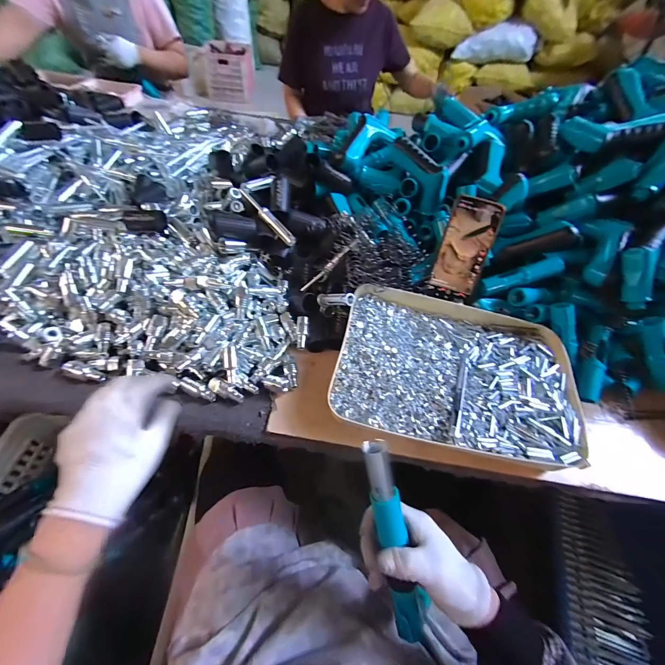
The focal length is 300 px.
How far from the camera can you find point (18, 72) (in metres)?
0.795

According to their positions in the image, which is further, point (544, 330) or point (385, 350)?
point (544, 330)

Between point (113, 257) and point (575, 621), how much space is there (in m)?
0.954

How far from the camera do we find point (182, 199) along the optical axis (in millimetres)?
633

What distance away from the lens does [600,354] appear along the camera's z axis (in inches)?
17.59

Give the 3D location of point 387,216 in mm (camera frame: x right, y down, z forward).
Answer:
(97, -205, 524)

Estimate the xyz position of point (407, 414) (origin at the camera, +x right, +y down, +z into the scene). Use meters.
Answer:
(0.094, 0.103, 0.369)

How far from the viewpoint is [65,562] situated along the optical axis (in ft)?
0.832

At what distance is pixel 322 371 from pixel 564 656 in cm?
37.9

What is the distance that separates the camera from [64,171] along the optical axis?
676mm

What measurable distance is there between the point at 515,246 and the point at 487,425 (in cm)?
30.1

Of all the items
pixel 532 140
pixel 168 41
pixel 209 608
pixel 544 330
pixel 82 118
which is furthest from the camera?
pixel 168 41

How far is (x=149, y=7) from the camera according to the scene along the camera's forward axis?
1.252 m

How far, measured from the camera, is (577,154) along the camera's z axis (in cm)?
52.0

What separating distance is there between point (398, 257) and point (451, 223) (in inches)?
3.90

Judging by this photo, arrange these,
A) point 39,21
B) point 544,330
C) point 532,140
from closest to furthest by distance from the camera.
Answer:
1. point 544,330
2. point 532,140
3. point 39,21

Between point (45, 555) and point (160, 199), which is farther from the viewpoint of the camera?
point (160, 199)

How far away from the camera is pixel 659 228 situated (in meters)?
0.454

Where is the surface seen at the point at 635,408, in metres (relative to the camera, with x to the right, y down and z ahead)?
(0.470, 0.118, 0.460)

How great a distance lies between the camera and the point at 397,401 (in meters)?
0.376

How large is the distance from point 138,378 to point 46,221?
523mm

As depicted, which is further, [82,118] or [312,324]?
[82,118]

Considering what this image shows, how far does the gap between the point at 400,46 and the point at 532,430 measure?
1.745 m
